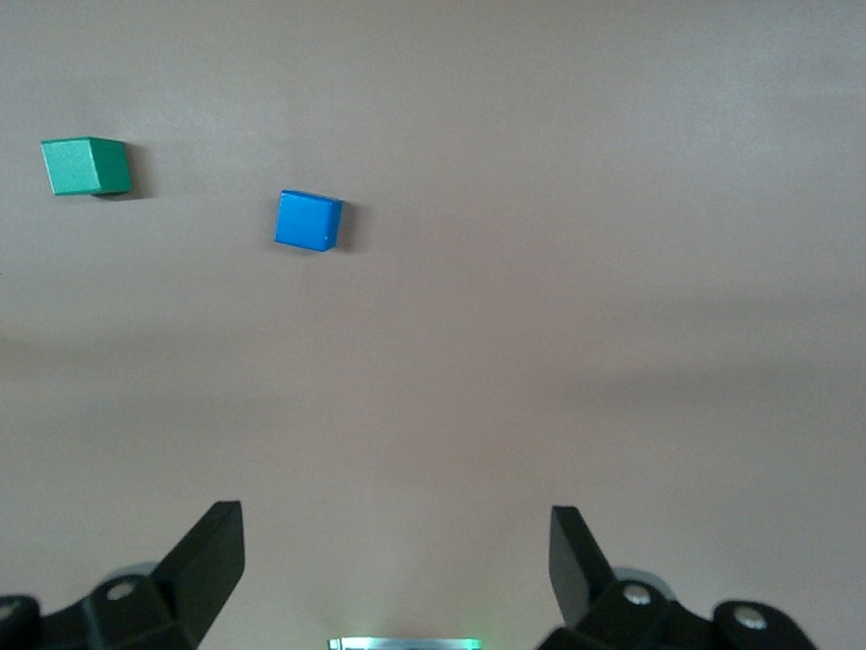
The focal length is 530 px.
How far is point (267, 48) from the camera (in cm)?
49.9
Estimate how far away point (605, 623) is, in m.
0.10
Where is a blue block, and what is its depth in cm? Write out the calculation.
Position in the image: (307, 217)
Endpoints: (278, 215), (337, 227)
Apparent span = √((337 − 278)² + (227 − 215)²) = 60 px
True span ≈ 5.7 cm
Depth = focal length × true span / apparent span = 530 × 5.7 / 60 = 50.4 cm
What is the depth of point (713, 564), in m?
0.62
